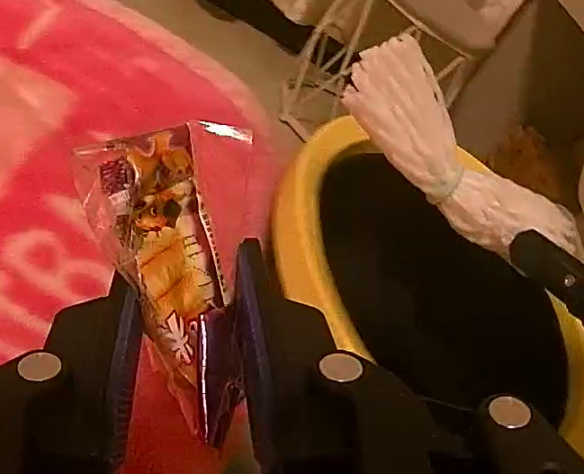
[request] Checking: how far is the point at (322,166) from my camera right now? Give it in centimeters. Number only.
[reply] 31.8
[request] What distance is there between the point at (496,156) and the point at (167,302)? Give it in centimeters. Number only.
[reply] 145.4
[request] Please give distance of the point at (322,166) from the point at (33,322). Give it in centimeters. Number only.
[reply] 18.5
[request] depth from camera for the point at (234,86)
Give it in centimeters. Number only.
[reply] 37.5
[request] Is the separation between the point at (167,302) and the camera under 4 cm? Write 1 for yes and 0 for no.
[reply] 0
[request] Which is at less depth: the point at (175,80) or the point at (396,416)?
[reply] point at (396,416)
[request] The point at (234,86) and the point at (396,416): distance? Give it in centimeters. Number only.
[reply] 33.2
